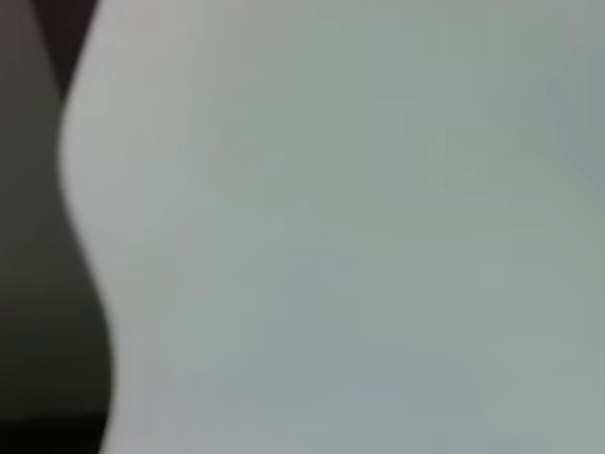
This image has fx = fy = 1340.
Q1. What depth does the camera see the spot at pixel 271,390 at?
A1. about 23.6 cm

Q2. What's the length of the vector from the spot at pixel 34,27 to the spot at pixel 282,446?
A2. about 43.0 cm

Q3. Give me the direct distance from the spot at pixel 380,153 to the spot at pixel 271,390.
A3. about 5.3 cm

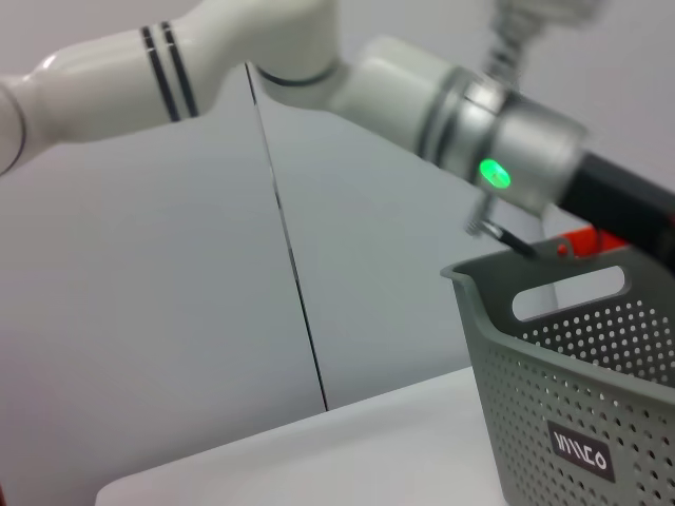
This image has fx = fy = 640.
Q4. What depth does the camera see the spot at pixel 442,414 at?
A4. about 72.3 cm

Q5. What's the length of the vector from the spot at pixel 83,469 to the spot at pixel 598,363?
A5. about 63.7 cm

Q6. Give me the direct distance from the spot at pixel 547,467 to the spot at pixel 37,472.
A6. about 66.3 cm

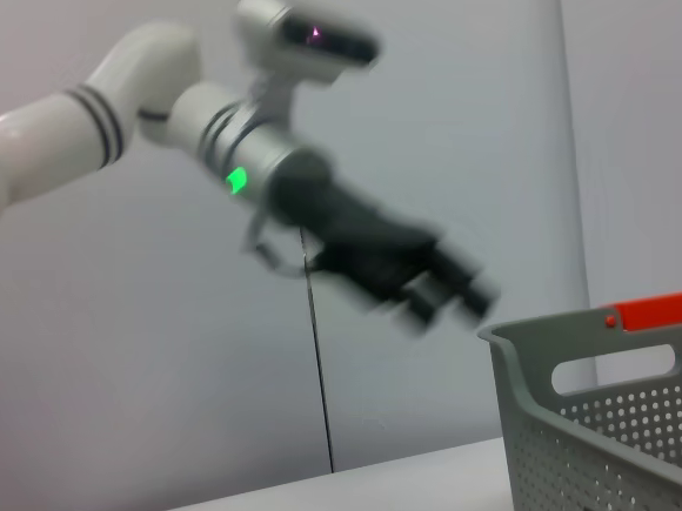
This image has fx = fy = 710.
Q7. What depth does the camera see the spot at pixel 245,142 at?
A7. about 54.1 cm

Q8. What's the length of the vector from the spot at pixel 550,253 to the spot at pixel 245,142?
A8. about 52.5 cm

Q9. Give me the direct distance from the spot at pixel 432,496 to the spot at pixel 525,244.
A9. about 36.0 cm

